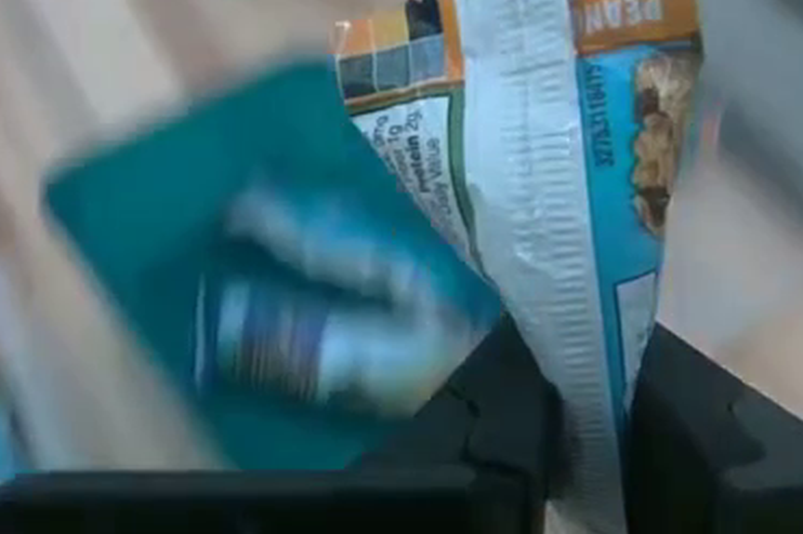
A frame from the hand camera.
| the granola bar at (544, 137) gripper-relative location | 0.006 m left, then 0.036 m up, then 0.022 m back |
